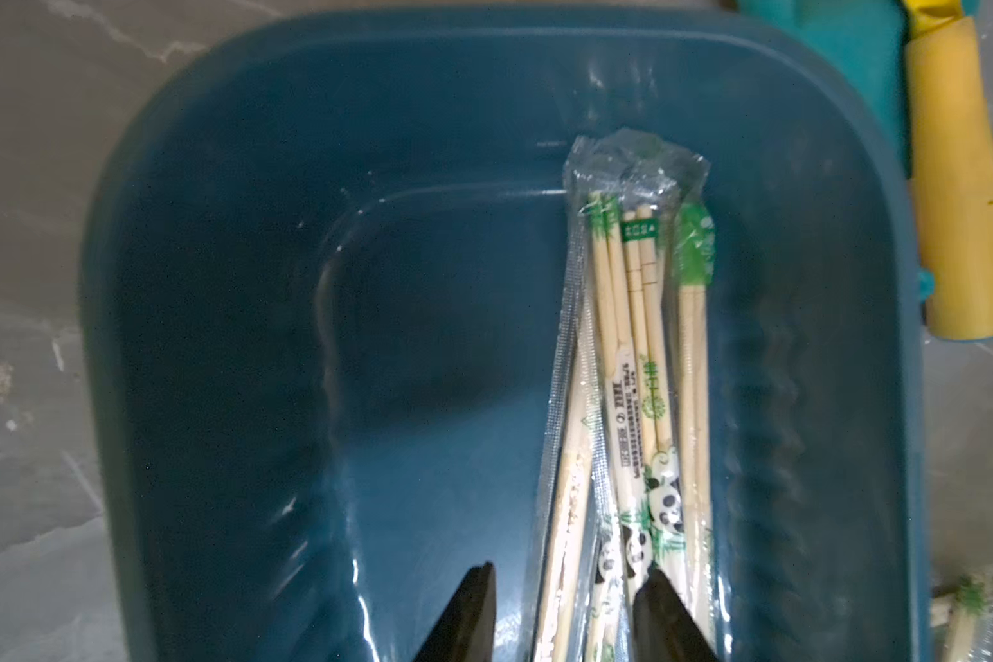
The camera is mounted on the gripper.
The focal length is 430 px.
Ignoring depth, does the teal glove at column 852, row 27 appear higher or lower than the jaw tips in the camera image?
higher
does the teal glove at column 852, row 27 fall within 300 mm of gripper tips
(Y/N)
Y
